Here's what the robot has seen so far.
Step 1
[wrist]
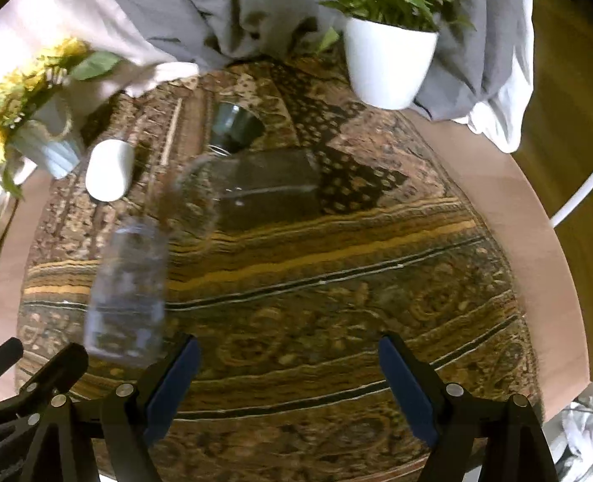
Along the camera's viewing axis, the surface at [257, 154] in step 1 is 234 mm out.
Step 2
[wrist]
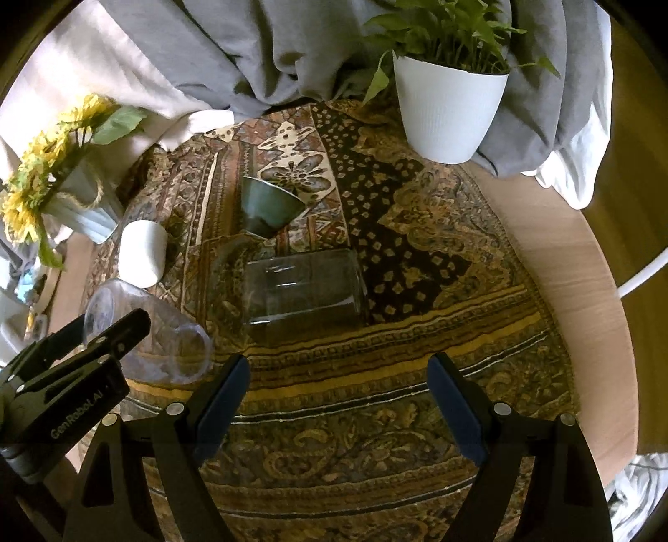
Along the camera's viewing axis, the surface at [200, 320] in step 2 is 246 mm out.
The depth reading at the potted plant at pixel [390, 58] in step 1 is 274 mm.
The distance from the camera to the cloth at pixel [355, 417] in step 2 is 193 mm.
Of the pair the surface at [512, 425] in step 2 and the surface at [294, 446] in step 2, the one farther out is the surface at [294, 446] in step 2.
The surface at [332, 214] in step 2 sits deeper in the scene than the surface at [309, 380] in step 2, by 75 mm.
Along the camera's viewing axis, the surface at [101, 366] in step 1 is 185 mm out.
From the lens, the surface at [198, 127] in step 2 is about 367 mm away.
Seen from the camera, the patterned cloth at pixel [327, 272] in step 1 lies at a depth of 229 mm.
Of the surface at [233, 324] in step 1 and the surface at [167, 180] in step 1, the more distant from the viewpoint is the surface at [167, 180] in step 1.
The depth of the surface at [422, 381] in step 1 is 71 mm.
